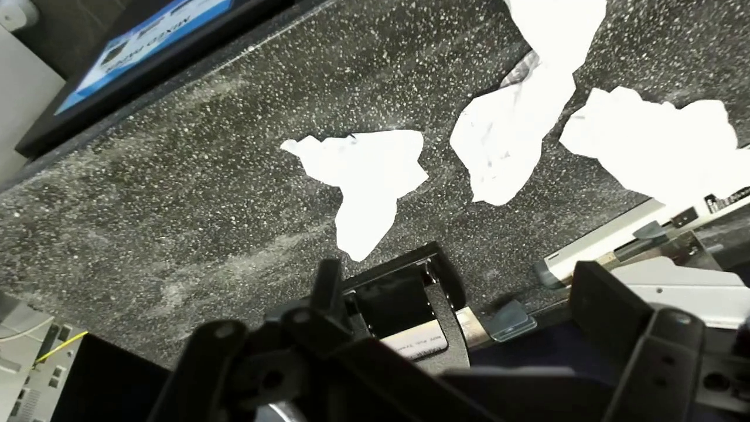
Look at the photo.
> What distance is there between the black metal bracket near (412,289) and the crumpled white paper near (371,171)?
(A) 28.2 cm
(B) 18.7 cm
(B)
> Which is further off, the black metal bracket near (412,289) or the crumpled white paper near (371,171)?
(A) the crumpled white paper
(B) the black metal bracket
(B)
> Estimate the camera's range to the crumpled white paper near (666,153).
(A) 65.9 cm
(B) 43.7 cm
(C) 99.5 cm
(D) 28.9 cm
(B)
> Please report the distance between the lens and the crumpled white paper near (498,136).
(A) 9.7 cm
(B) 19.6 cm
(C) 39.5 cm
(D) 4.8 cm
(C)
